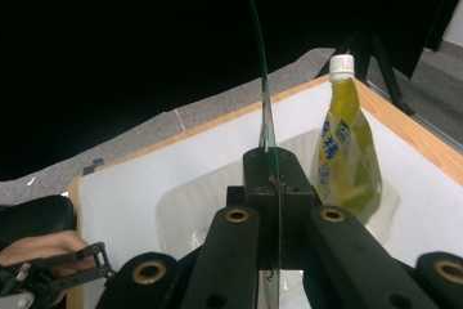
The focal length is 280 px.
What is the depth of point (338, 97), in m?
0.235
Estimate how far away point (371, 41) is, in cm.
135.1
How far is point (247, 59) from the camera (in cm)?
136.3
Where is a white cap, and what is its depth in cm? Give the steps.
Position in the image: (342, 62)
Endpoints: (340, 54), (342, 79)
Apparent size = √((342 − 340)² + (79 − 54)²) = 25 px
Real size ≈ 2.1 cm
Depth = focal length × real size / apparent size = 280 × 2.1 / 25 = 23.5 cm
